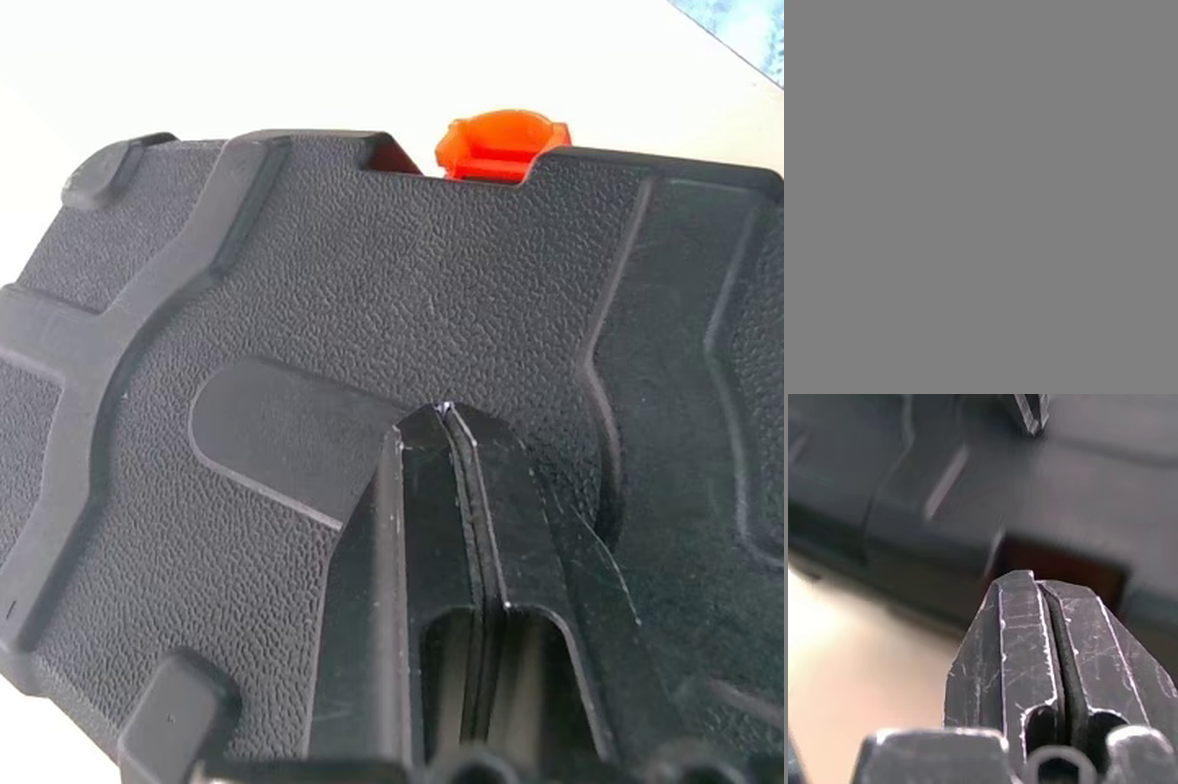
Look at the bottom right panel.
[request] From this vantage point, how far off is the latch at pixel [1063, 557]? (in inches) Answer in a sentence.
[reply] From where the picture was taken, the latch at pixel [1063, 557] is about 5.5 in away.
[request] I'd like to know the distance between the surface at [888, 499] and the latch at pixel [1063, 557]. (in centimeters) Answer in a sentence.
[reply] Taking depth into account, the surface at [888, 499] and the latch at pixel [1063, 557] are 5.7 cm apart.
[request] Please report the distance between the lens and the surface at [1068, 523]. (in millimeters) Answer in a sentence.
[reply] The estimated depth of the surface at [1068, 523] from the camera is 147 mm.
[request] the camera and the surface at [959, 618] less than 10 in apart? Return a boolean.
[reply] True
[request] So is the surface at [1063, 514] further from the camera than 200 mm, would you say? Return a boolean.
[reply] False
